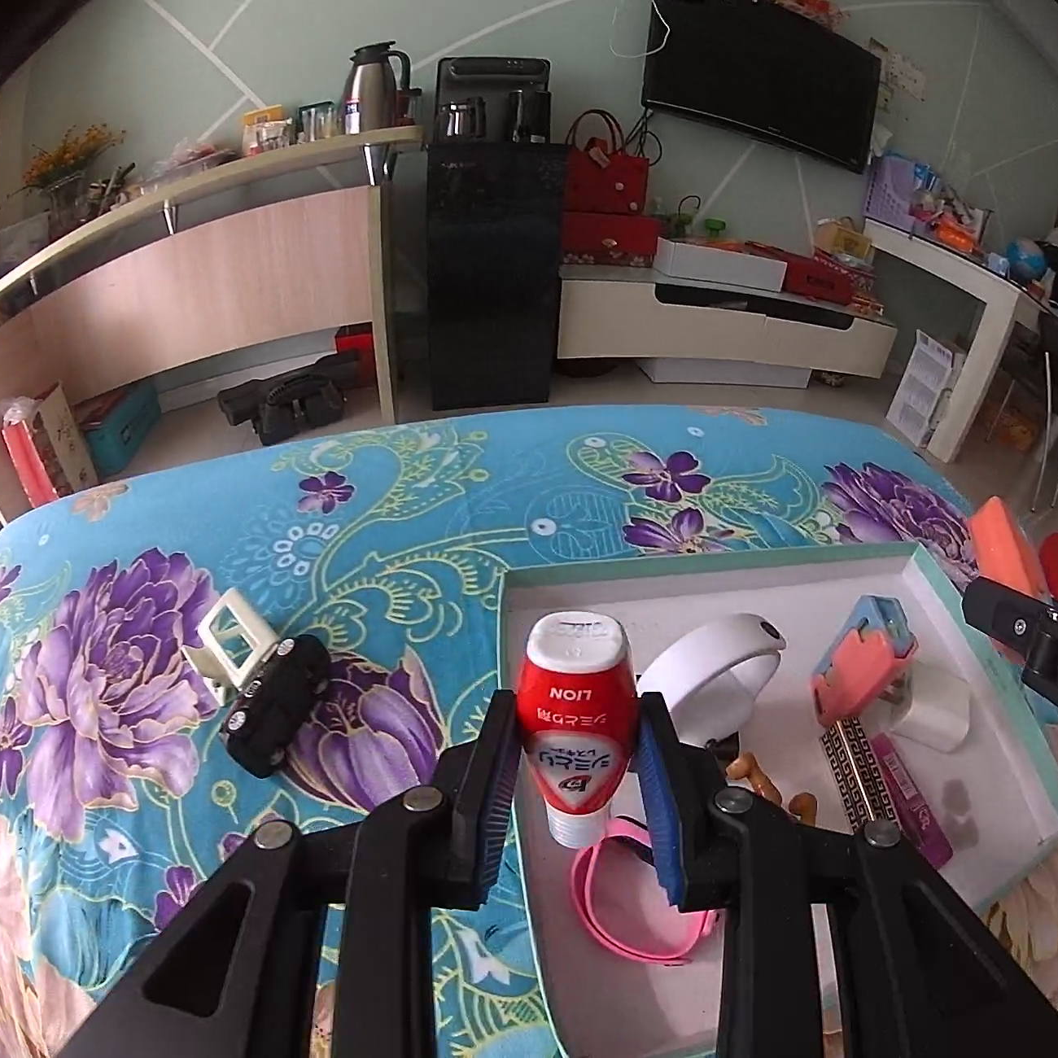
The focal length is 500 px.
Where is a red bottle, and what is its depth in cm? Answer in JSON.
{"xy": [578, 706], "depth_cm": 10.3}
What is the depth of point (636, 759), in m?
0.11
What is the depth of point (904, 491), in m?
0.39
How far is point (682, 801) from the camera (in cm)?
8.0
